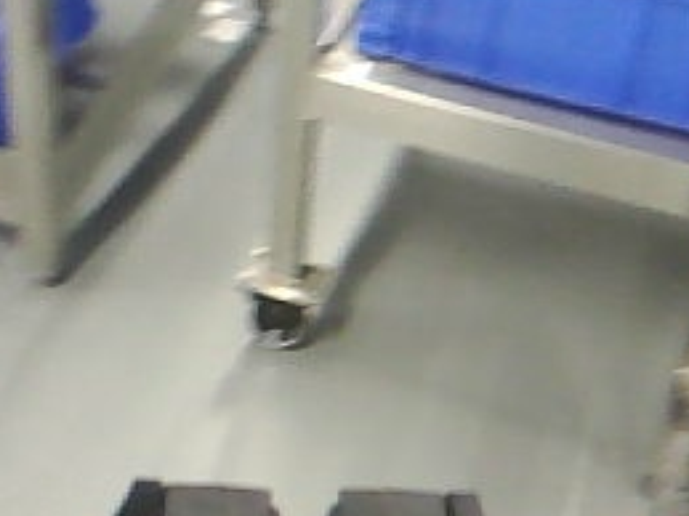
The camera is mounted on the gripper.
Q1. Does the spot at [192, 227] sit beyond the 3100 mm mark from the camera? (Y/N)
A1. N

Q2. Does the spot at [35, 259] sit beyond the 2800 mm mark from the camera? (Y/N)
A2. N

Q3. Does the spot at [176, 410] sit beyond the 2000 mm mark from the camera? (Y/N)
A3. N

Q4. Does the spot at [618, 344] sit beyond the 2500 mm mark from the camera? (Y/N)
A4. N

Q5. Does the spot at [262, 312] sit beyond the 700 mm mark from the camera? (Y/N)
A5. Y

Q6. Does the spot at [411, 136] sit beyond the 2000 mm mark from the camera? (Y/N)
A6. N

